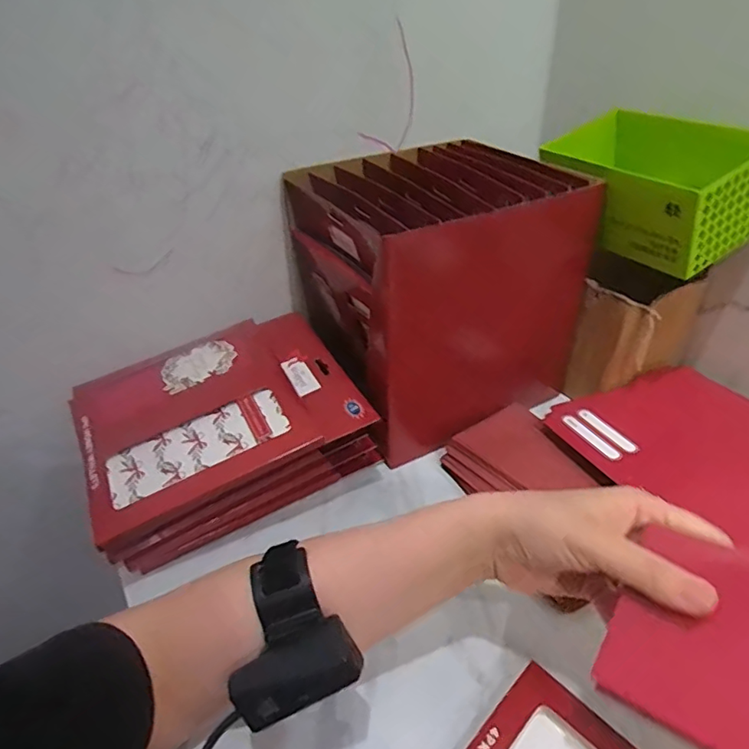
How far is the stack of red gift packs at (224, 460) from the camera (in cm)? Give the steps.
Endpoints: (94, 545), (375, 410)
Physical span ≈ 29.6 cm
Apparent span = √((375 - 94)² + (545 - 410)²) = 312 px
Focal length ≈ 550 px
Distance from the camera = focal length · physical span / apparent span = 550 · 29.6 / 312 = 52.2 cm
